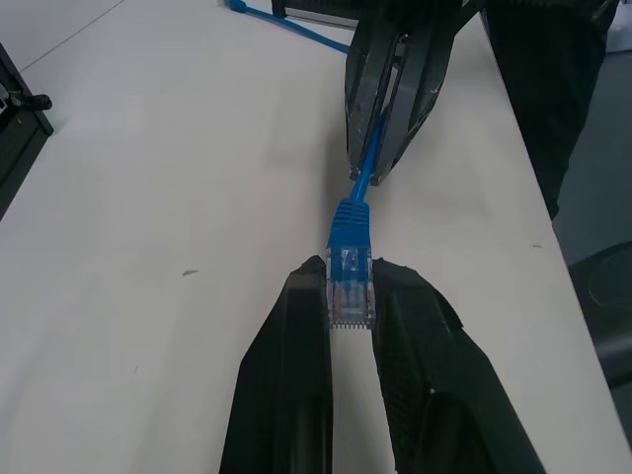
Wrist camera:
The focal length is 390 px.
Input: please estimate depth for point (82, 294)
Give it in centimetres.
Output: 17.1 centimetres
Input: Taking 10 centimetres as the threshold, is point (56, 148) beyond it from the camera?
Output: yes
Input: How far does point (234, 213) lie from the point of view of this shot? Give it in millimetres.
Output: 201 millimetres
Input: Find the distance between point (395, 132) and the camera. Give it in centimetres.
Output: 11.5 centimetres
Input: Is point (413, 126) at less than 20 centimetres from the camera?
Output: yes
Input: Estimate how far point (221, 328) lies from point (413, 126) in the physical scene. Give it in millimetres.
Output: 106 millimetres
